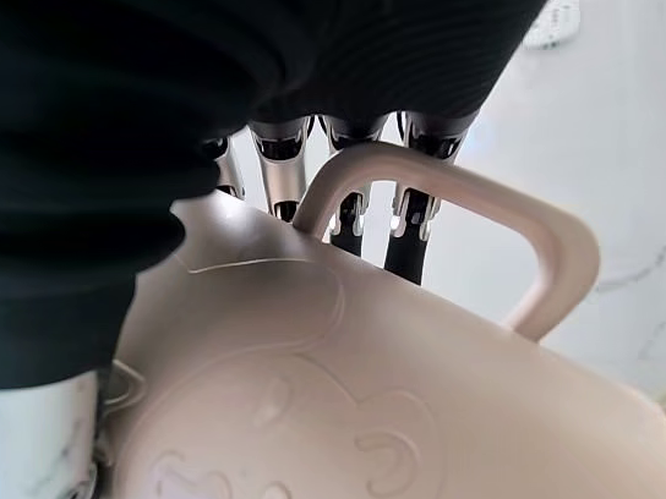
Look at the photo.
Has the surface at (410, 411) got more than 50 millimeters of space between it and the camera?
Yes.
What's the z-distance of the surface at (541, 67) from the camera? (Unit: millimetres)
About 662 millimeters.
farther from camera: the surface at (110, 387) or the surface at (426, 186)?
The surface at (426, 186).
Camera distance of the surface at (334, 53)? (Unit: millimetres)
About 67 millimeters.
